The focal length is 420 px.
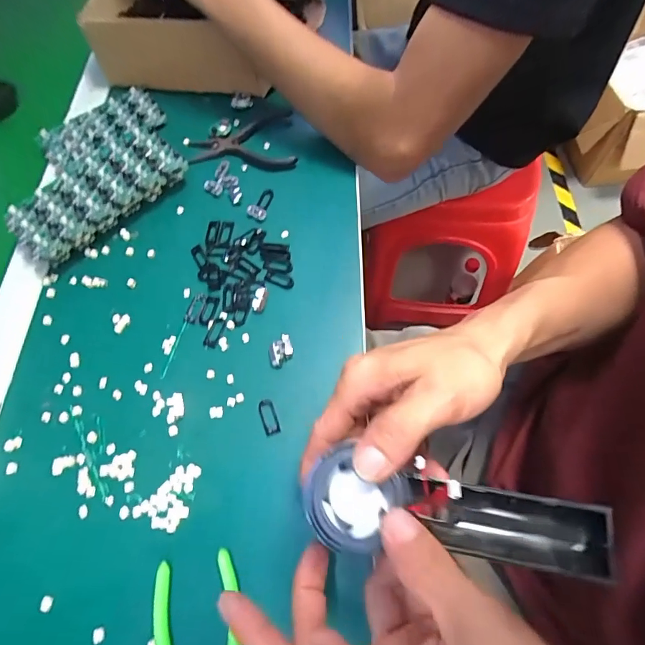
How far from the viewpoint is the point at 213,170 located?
43.3 cm

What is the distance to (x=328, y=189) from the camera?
0.417 meters

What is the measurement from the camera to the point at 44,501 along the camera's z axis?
12.15 inches

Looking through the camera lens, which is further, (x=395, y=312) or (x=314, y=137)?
(x=395, y=312)

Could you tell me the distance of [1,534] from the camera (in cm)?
30.1

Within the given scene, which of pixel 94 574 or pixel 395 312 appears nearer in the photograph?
pixel 94 574

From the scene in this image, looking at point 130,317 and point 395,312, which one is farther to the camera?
point 395,312

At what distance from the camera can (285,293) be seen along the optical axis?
371mm

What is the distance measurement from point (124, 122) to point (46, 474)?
0.371m

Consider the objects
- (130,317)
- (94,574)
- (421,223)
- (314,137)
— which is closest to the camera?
(94,574)

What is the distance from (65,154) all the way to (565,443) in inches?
22.09

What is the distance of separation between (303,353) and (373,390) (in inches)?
4.54

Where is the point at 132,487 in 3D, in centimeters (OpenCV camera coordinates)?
(-14.1, 12.3, 31.0)

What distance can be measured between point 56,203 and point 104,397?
7.62 inches

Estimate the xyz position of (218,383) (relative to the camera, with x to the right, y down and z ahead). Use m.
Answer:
(-0.085, 0.050, 0.340)

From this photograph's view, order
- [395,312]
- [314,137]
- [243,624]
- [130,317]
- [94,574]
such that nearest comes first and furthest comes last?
[243,624] < [94,574] < [130,317] < [314,137] < [395,312]

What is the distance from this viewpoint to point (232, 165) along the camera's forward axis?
1.431 feet

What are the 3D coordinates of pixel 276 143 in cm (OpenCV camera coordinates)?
(-5.0, -19.2, 44.8)

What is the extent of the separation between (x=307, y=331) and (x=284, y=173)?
0.180 metres

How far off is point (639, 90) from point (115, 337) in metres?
1.750

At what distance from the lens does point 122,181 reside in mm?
398

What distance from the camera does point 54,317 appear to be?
374 mm

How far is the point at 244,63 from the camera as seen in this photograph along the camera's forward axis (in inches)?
17.13
